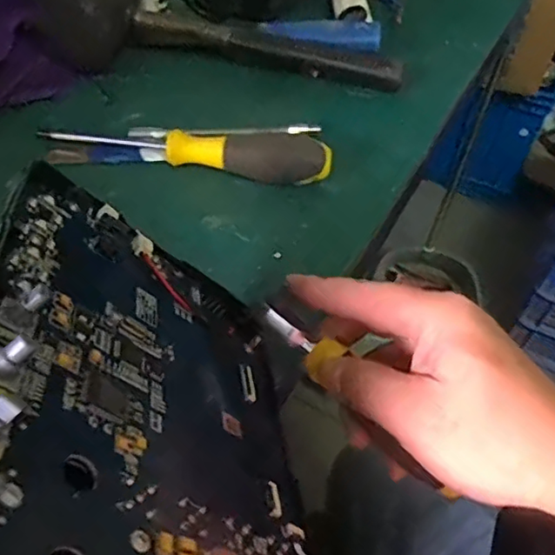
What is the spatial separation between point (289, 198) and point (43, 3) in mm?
260

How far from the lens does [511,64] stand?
1.321 m

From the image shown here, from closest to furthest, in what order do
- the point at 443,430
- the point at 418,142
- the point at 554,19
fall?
the point at 443,430 → the point at 418,142 → the point at 554,19

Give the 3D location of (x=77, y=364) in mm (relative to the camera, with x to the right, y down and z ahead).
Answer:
(-63, 27, 181)

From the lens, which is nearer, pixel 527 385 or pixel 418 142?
pixel 527 385

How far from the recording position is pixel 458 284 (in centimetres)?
136.2

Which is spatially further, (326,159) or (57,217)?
(326,159)

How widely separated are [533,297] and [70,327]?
1151mm

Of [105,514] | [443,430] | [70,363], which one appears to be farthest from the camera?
[443,430]

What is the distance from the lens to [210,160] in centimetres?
39.5

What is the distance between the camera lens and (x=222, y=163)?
1.296 feet

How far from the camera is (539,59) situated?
4.356ft

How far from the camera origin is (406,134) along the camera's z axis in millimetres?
455

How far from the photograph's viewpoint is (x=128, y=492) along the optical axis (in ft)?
0.533

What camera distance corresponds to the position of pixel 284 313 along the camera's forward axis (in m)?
0.270

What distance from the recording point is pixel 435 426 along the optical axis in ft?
0.687

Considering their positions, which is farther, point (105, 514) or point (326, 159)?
point (326, 159)

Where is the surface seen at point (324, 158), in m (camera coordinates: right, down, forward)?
(0.032, -0.080, 0.388)

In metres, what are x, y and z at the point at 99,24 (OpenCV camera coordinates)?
(-0.145, -0.206, 0.471)

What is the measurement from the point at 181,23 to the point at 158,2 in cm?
8.1

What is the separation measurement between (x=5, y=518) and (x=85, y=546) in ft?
0.071

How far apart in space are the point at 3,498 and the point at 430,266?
132.9 centimetres

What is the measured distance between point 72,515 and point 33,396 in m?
0.034
